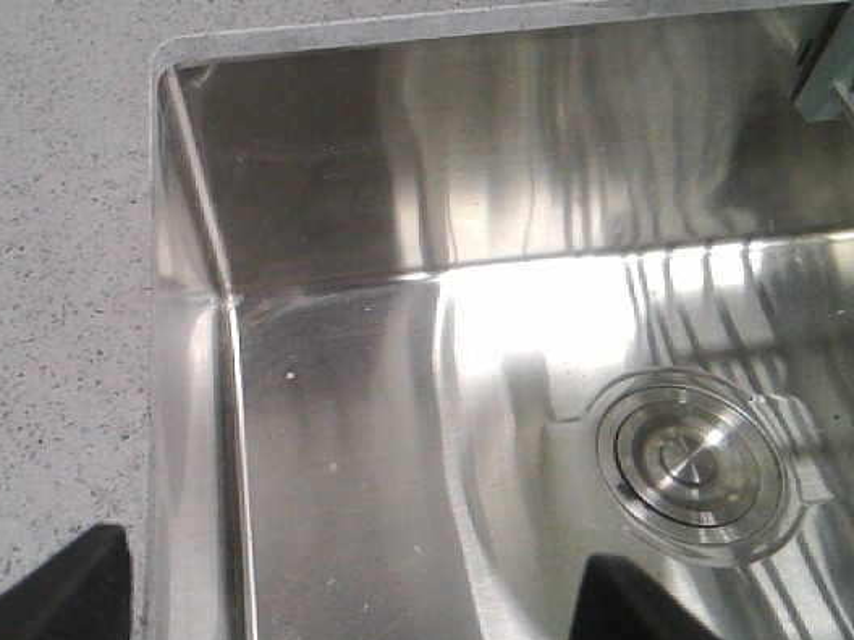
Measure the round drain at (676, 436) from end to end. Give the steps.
Physical size ≈ 12.1 cm
Edges: (645, 375), (732, 548)
Size in pixels = √((732 − 645)² + (548 − 375)²) = 194 px
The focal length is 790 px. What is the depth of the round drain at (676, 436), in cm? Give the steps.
Distance = focal length × physical size / size in pixels = 790 × 12.1 / 194 = 49.3 cm
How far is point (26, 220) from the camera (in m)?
0.340
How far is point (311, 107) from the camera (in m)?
0.444
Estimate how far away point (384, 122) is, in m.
0.460
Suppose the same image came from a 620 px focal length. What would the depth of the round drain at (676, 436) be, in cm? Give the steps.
Distance = focal length × physical size / size in pixels = 620 × 12.1 / 194 = 38.7 cm
